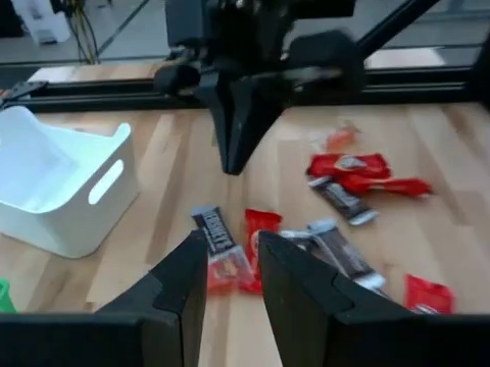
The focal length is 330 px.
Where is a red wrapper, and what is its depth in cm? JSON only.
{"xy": [430, 297], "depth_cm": 25.1}
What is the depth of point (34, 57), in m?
3.028
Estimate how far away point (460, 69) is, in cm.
47.2
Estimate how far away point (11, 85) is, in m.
2.730
